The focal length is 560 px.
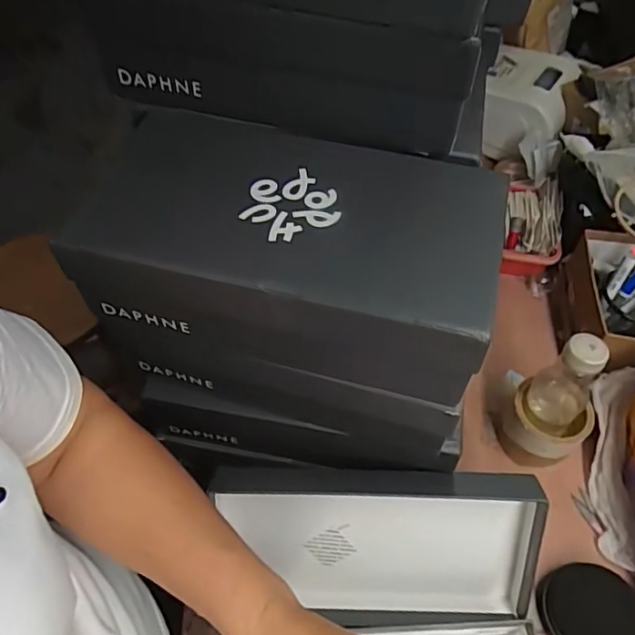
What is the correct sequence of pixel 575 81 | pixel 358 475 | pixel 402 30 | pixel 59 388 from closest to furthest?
pixel 59 388, pixel 402 30, pixel 358 475, pixel 575 81

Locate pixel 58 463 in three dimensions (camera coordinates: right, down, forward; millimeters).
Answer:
(-166, 93, 357)

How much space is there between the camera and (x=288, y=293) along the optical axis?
0.352 metres

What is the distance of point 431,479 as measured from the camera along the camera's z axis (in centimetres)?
52.9

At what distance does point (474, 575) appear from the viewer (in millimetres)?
570

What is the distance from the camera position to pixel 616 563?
59.7 centimetres

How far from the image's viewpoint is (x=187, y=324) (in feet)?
1.371

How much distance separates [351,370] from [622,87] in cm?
79.5

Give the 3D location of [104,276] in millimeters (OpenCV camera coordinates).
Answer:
(-150, -29, 391)

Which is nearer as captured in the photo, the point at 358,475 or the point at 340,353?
the point at 340,353

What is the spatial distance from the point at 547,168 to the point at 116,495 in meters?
0.858

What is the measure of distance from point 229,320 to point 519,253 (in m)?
0.579

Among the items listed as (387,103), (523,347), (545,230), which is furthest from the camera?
(545,230)

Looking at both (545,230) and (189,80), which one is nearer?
(189,80)

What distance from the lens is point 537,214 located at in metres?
0.867

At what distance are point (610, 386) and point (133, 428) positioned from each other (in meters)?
0.563

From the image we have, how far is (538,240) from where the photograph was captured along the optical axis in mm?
848

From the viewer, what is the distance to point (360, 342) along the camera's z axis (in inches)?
14.75

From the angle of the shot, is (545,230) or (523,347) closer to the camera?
(523,347)

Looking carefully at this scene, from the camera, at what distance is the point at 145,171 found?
0.450 meters

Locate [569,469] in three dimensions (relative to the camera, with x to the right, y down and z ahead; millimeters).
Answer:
(298, 180, 657)

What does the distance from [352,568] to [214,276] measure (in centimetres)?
37.1

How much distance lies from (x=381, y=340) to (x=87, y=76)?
1.088ft
